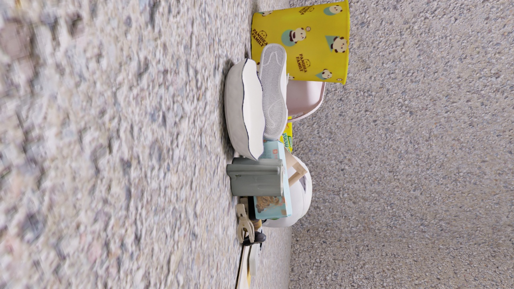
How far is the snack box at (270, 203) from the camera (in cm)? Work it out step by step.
Edges: (266, 141), (275, 219)
Actual span across the line of sight ≈ 18.0 cm
Span in pixels = √((275 − 266)² + (219 − 141)²) = 79 px
Focal length ≈ 370 px
Distance = focal length × actual span ÷ span in pixels = 370 × 18.0 ÷ 79 = 84.3 cm
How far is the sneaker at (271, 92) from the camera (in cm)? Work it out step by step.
Edges: (271, 43), (276, 140)
Actual span across the line of sight ≈ 23.9 cm
Span in pixels = √((276 − 271)² + (140 − 43)²) = 97 px
Distance = focal length × actual span ÷ span in pixels = 370 × 23.9 ÷ 97 = 91.2 cm
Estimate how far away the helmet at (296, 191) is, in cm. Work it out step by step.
Edges: (300, 159), (268, 227)
Actual span across the line of sight ≈ 24.1 cm
Span in pixels = √((300 − 268)² + (227 − 159)²) = 75 px
Distance = focal length × actual span ÷ span in pixels = 370 × 24.1 ÷ 75 = 118.9 cm
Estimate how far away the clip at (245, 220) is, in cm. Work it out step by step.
Edges: (241, 198), (243, 241)
Actual span across the line of sight ≈ 10.0 cm
Span in pixels = √((243 − 241)² + (241 − 198)²) = 43 px
Distance = focal length × actual span ÷ span in pixels = 370 × 10.0 ÷ 43 = 86.0 cm
